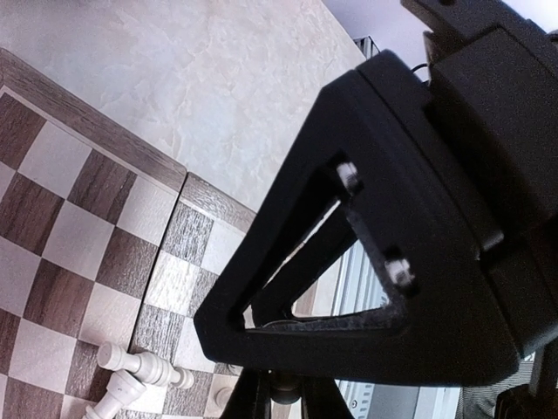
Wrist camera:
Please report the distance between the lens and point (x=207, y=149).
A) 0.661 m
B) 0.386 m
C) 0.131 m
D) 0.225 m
D

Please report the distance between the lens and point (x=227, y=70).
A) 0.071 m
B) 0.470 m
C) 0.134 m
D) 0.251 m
D

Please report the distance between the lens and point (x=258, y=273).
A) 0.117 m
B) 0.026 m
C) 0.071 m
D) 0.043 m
C

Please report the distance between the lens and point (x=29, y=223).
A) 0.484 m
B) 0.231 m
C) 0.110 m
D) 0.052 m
C

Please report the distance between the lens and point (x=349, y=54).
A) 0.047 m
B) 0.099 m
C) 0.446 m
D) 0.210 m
C

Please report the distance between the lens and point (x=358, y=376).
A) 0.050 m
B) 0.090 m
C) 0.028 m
A

